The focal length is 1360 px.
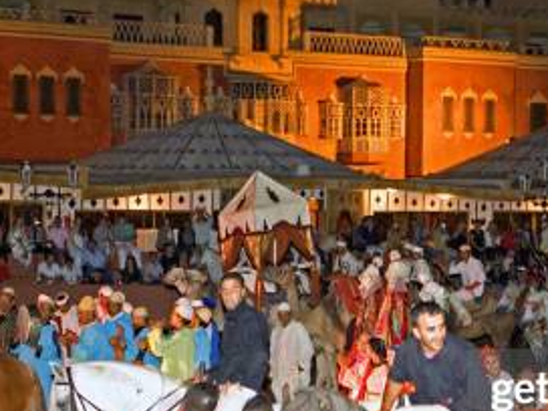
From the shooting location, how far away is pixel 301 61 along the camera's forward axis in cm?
4881

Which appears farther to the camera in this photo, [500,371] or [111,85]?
[111,85]

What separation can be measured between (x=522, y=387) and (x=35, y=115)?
32710mm

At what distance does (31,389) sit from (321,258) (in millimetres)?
16631

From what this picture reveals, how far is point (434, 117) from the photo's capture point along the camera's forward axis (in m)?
50.5

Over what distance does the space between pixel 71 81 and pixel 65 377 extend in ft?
109

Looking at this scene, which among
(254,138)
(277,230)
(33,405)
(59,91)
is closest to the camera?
(33,405)

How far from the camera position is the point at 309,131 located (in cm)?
4889

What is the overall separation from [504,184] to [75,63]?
1451cm

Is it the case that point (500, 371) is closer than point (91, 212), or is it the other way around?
point (500, 371)

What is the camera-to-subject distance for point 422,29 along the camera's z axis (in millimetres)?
56061

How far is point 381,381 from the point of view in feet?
39.0

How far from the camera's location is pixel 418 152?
50800 mm

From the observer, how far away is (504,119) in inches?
2041

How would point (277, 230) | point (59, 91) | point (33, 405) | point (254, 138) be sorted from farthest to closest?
point (59, 91) → point (254, 138) → point (277, 230) → point (33, 405)

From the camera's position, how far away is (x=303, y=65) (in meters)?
48.9

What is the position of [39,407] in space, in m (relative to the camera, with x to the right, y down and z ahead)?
(-2.11, 1.82, 12.29)

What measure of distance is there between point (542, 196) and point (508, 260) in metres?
8.27

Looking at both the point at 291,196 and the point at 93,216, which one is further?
the point at 93,216

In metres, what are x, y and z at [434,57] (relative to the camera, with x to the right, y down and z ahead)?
(5.95, -5.50, 50.50)

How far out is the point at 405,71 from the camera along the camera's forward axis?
50.7 m

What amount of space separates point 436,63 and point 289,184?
18975 mm

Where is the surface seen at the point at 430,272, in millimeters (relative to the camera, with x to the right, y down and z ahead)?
(2132, 920, 18460)
